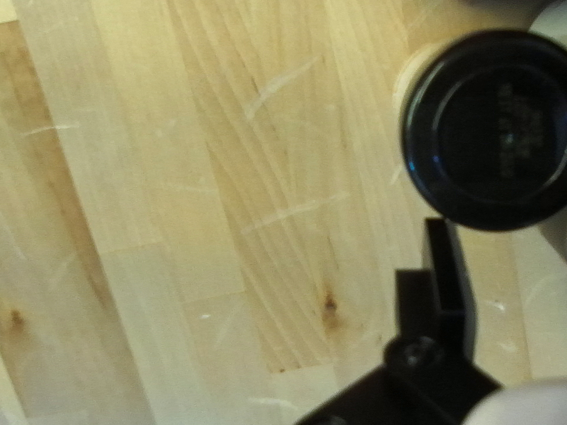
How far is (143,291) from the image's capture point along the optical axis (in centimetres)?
27.4

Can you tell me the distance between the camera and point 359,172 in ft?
0.81

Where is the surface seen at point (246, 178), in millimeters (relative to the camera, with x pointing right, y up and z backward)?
(-14, 14, -255)

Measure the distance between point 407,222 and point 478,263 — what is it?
35 millimetres

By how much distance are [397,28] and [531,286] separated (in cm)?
12.0

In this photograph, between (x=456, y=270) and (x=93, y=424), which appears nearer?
(x=456, y=270)

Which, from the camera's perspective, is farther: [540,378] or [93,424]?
[93,424]

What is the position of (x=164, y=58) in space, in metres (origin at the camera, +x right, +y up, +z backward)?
(-0.045, 0.059, -0.248)

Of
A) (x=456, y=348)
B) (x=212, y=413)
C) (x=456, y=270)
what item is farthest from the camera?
(x=212, y=413)

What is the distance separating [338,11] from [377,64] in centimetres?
2.4

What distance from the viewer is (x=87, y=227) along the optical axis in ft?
0.89

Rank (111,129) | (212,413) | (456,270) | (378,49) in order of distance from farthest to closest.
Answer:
(212,413), (111,129), (378,49), (456,270)

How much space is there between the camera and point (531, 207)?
0.13 meters

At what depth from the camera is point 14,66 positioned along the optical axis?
258mm

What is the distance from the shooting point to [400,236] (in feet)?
0.82

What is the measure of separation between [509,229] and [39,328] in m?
0.22

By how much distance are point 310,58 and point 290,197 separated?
0.06 meters

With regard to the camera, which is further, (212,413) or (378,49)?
(212,413)

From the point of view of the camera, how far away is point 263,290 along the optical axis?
0.27 metres

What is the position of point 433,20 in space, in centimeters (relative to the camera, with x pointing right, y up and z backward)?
(5.7, 7.3, -22.8)

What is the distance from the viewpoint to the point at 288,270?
26.1cm

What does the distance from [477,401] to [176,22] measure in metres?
0.19

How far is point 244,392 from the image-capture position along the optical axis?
0.914 ft
